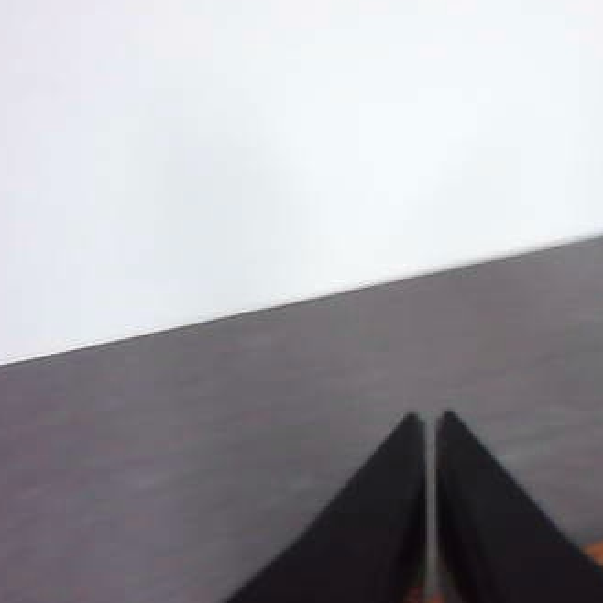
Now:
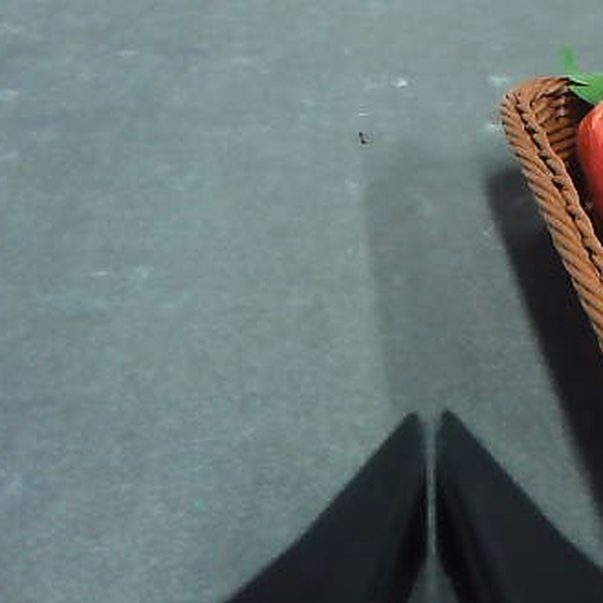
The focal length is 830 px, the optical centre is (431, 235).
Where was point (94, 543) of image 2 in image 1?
out of view
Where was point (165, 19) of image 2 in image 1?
[26, 425]
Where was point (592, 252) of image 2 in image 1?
out of view
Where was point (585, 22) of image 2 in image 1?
[433, 335]
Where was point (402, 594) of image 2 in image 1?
on the gripper
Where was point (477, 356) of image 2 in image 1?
out of view
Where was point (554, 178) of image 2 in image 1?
out of view
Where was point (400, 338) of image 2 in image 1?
out of view
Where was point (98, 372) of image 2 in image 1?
out of view
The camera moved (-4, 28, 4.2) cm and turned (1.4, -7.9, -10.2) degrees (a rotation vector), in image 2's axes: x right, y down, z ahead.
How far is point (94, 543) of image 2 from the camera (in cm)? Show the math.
In image 1: out of view, so can't triangulate
Estimated depth: about 24.7 cm
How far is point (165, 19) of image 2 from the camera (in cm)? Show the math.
In image 1: (26, 425)
Lens distortion: small
With the camera's turn undone = (26, 425) rotated by (-1.4, 7.9, 10.2) degrees = (131, 374)
Parallax in y = 374 - 19 = 355 px
Pixels from centre = 374 - 235 = 139 px
Depth = (focal length * move down - pixels from centre * move ahead) / parallax = (830 * 28 - 139 * 4.2) / 355 = (23240 - 583.8) / 355 = 22656.2 / 355 = 63.8 cm
